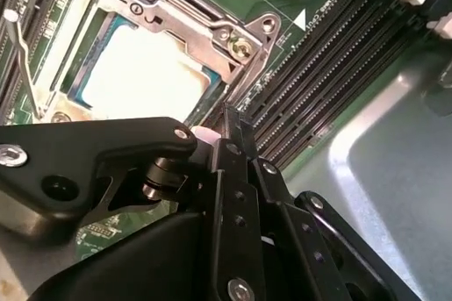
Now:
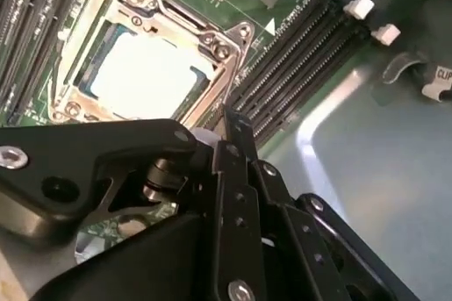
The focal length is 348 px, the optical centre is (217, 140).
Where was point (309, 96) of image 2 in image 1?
[345, 105]
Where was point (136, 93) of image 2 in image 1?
[136, 101]
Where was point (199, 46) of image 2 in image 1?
[213, 42]
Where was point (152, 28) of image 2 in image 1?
[155, 18]
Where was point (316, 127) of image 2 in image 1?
[353, 143]
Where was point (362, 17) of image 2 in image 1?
[421, 1]
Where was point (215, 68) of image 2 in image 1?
[232, 69]
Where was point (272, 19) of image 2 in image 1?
[303, 10]
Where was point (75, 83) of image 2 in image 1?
[63, 89]
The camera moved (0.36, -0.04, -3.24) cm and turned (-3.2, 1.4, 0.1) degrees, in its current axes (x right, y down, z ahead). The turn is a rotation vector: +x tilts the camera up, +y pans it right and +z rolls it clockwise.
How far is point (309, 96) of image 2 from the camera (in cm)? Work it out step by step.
Same point in image 1: (345, 105)
Lens distortion: small
Corrected for the turn = (345, 105) rotated by (3.2, -1.4, -0.1) degrees = (336, 85)
Disparity in x = 336 - 309 = 27 px
Pixels from centre = 336 - 217 = 119 px
Depth = (focal length * move right - pixels from centre * move ahead) / disparity = (348 * 0.36 - 119 * (-3.24)) / 27 = (125.28 - (-385.56)) / 27 = 510.84 / 27 = 18.9 cm
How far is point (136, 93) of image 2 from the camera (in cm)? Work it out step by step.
Same point in image 1: (136, 101)
Lens distortion: small
Corrected for the turn = (136, 101) rotated by (3.2, -1.4, -0.1) degrees = (126, 81)
Disparity in y = 81 - 93 = -12 px
Pixels from centre = 81 - 140 = -59 px
Depth = (focal length * move down - pixels from centre * move ahead) / disparity = (348 * (-0.04) - (-59) * (-3.24)) / (-12) = (-13.92 - 191.16) / (-12) = -205.08 / (-12) = 17.1 cm
